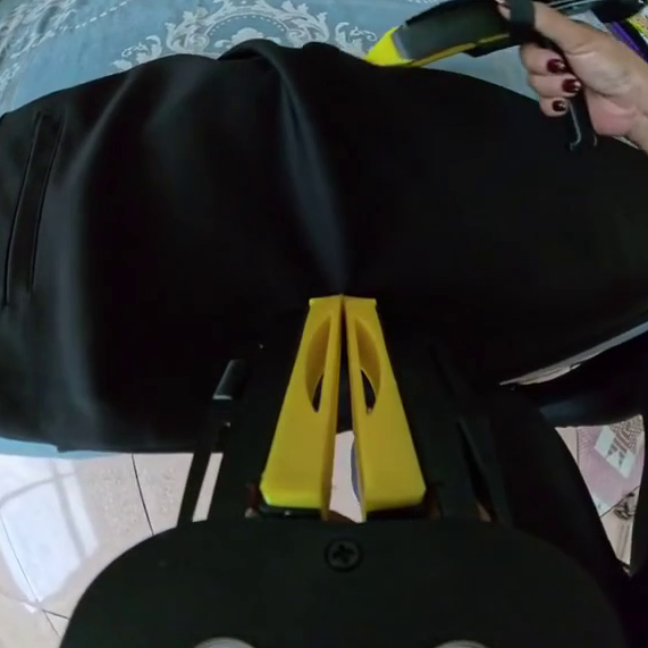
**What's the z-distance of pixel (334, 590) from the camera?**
4.3 centimeters

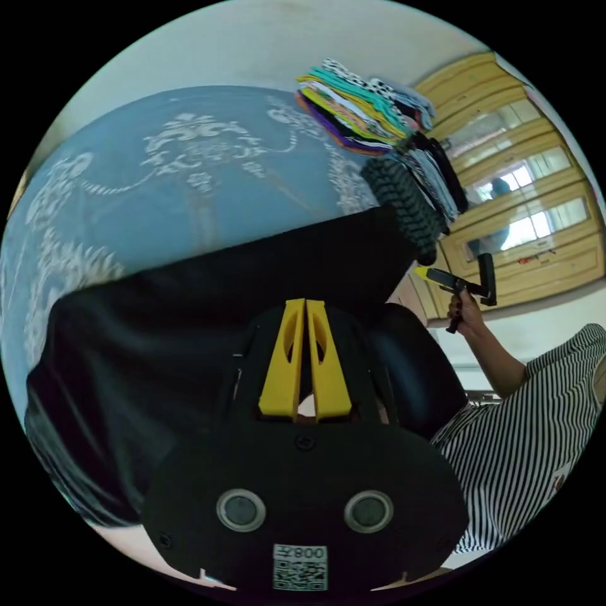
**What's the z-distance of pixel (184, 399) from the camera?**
19.4 centimeters

